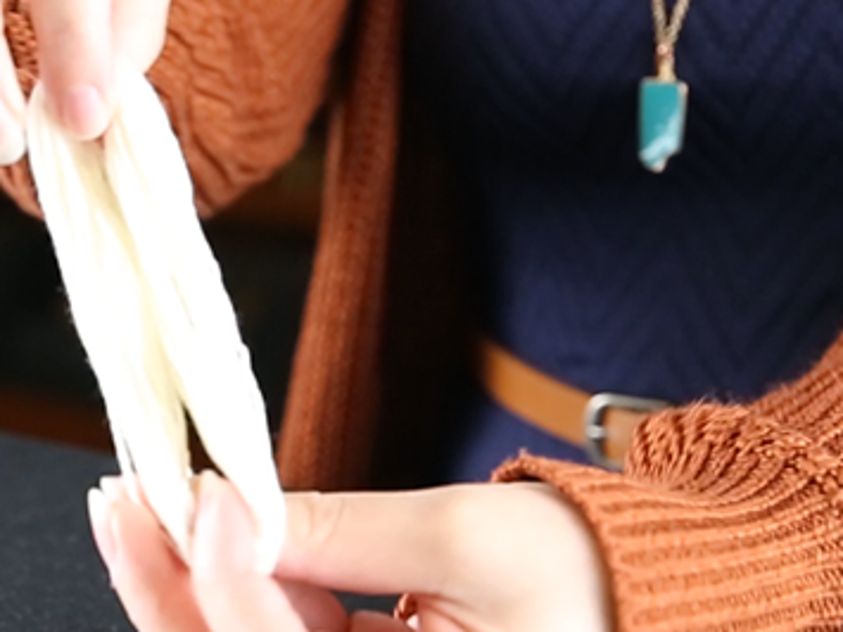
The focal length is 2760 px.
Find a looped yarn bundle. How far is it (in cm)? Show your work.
Position in the image: (155, 310)
Edge pixels: (41, 91), (264, 571)
Apparent size = sqrt((264 - 41)**2 + (571 - 91)**2) = 529 px
True size ~ 12.5 cm
Depth = focal length * true size / apparent size = 2760 * 12.5 / 529 = 65.2 cm
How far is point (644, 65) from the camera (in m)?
0.864
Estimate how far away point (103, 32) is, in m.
0.634
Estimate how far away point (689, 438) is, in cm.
69.6
